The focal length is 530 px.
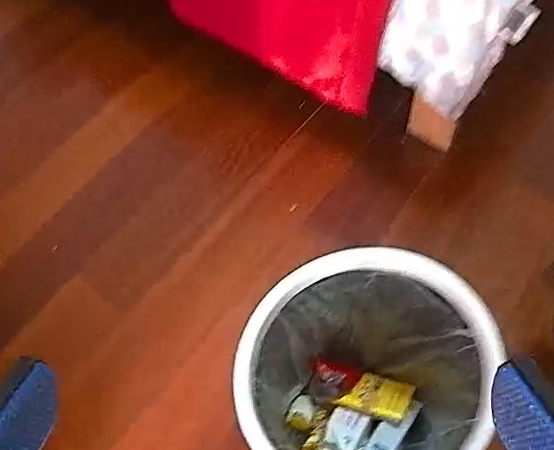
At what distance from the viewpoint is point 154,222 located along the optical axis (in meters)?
0.843

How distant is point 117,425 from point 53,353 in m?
0.153

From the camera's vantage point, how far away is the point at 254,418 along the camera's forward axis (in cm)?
42.5

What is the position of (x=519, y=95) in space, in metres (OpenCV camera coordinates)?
(0.487, -0.257, 0.960)

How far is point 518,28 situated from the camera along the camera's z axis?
1.907 feet

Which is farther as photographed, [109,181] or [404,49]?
[109,181]

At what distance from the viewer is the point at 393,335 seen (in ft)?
1.884

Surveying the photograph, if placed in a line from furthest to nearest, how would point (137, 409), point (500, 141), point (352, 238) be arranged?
1. point (500, 141)
2. point (352, 238)
3. point (137, 409)

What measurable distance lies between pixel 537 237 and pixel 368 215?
286mm

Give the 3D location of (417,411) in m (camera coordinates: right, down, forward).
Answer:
(0.173, 0.231, 0.608)

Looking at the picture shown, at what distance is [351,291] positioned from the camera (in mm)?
534

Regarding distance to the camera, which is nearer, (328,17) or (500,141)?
(328,17)

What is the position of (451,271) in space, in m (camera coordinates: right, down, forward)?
(0.266, 0.071, 0.774)

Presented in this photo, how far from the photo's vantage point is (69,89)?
1024 mm

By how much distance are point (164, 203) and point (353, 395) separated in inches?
17.49

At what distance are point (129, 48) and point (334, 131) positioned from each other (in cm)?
50.2

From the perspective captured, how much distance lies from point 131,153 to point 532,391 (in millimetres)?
901

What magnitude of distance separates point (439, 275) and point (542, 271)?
0.386 m

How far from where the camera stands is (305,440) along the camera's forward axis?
62.3 centimetres

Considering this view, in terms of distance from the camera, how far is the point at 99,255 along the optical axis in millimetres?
816

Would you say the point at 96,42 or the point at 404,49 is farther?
the point at 96,42

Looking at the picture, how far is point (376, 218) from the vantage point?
0.828m

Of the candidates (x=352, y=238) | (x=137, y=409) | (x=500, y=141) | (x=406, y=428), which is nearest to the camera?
(x=406, y=428)
